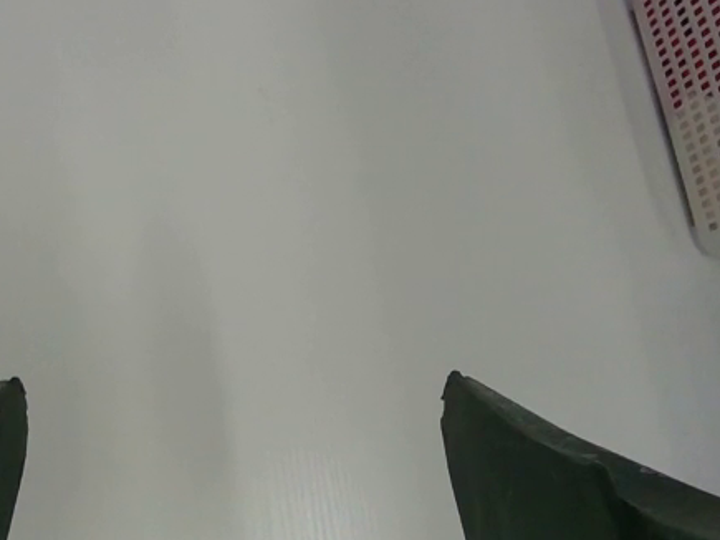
how far the basket at column 715, row 106 from the table at column 227, row 405
Measure in centimeters. Just the number.
50.8

how far point column 694, row 509 from point column 499, row 186
Measure in centimeters. Just the number.
44.9

how far point column 540, row 166 from point column 27, row 202
Measure in centimeters. Just the number.
38.3

how far point column 578, row 116 from point column 166, row 343
Measure in centimeters. Just the number.
42.2

Quick one: depth of the table at column 227, row 405 in centimeters? Just the number.
33.9

Give me the range from the camera to the basket at column 715, row 106. Measure in centimeters. Just the number.
64.8

How far away from the viewer does point column 163, row 63 sit in centimeters? Just the number.
38.1

Out of point column 540, row 166 and point column 27, row 202, which is closer in?
point column 27, row 202

